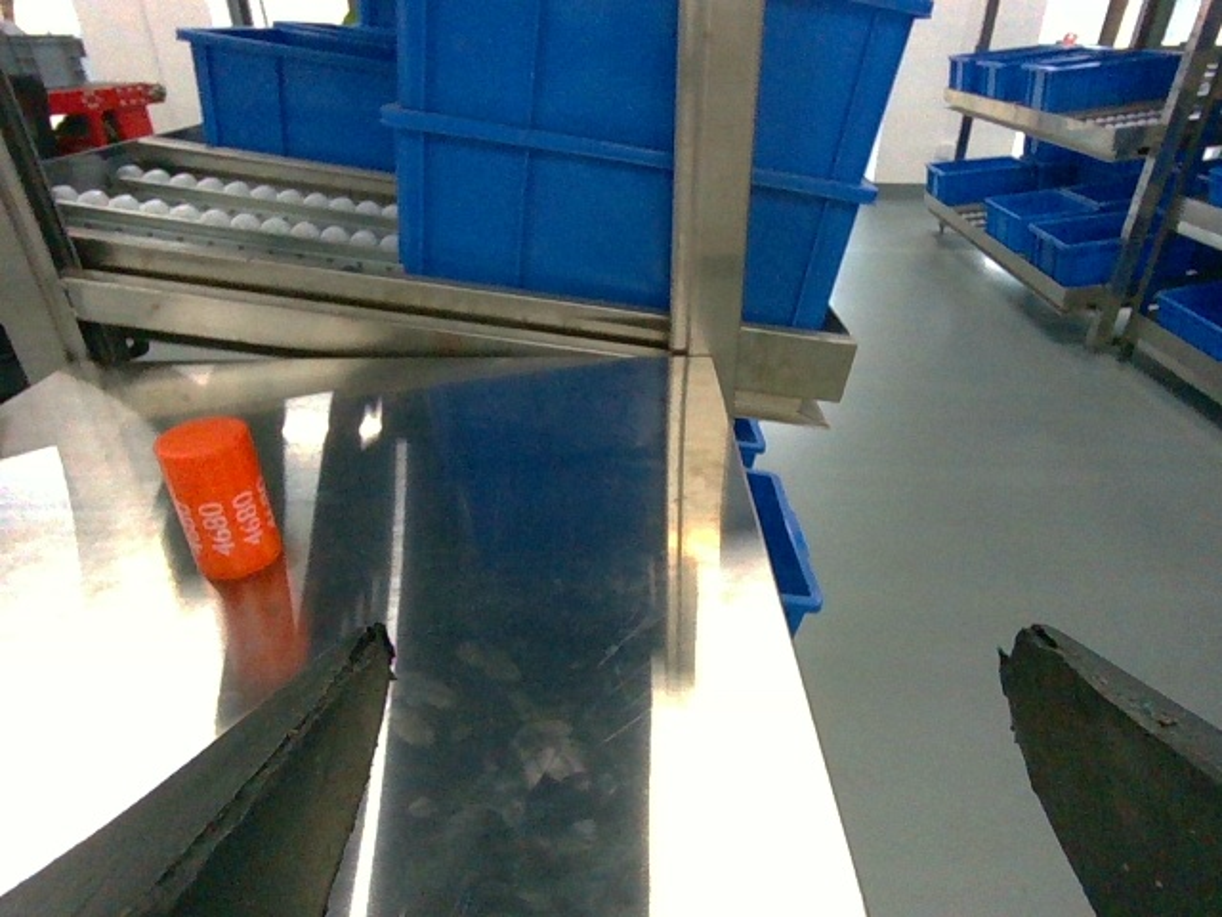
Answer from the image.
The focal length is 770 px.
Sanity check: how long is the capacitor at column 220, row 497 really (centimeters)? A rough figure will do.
~9 cm
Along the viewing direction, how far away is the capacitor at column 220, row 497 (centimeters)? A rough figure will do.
~41 cm
